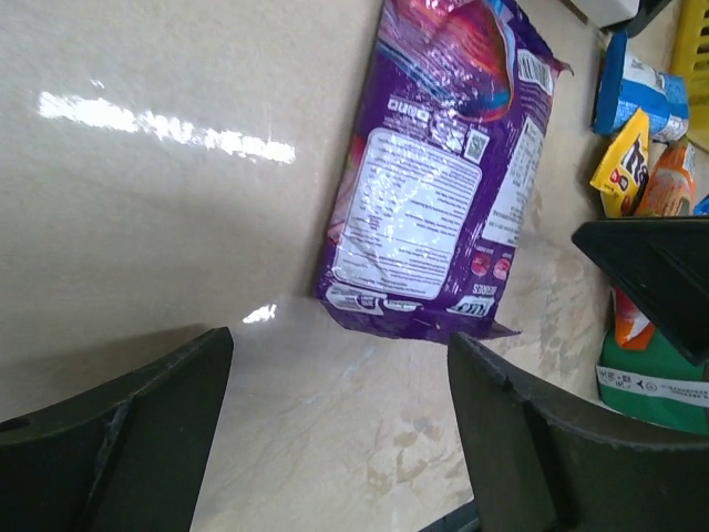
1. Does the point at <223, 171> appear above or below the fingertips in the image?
above
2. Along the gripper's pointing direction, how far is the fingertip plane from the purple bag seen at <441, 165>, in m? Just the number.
0.067
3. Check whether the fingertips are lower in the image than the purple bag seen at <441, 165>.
yes
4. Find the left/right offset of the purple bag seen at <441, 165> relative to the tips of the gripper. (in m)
right 0.041
